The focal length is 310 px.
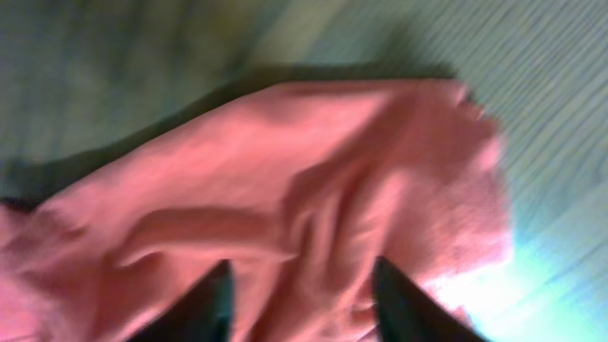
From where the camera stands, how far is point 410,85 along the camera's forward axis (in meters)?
0.13

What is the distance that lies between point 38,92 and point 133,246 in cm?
7.2

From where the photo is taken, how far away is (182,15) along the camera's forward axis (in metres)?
0.11

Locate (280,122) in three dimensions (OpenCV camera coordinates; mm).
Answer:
(-8, -20, 127)

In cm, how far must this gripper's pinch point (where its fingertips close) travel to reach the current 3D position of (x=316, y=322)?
8.4

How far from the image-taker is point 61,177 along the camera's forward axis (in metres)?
0.13

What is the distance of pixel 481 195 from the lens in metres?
0.15

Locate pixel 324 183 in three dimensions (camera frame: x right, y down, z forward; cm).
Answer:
(1.1, 0.7, 14.4)

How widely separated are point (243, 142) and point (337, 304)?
0.322ft

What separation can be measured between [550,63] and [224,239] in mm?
170

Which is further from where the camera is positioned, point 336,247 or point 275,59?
point 336,247

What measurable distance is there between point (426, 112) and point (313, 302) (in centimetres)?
10.9

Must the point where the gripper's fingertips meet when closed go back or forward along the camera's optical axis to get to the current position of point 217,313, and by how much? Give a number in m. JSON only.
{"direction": "back", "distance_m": 0.020}

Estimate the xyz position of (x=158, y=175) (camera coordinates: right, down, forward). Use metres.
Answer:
(-0.061, 0.002, 0.132)

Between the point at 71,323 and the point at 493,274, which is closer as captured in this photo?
the point at 71,323

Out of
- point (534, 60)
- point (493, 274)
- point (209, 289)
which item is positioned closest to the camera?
point (209, 289)

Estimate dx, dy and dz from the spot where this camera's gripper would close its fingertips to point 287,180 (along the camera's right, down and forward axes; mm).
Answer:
(-6, -30, 48)

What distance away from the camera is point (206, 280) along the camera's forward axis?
3.00 inches

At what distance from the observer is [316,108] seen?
127 millimetres

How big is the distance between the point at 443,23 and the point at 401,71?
2.4cm

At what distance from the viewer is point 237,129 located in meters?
0.13

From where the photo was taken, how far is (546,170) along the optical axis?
16.5 cm

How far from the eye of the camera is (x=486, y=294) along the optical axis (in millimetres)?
203

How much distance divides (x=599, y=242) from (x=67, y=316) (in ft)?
1.01

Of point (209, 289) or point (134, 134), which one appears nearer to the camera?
point (209, 289)

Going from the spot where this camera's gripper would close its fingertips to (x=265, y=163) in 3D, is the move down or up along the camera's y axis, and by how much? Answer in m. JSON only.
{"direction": "up", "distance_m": 0.037}

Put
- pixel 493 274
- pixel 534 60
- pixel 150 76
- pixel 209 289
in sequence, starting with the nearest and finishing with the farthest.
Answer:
1. pixel 209 289
2. pixel 150 76
3. pixel 534 60
4. pixel 493 274
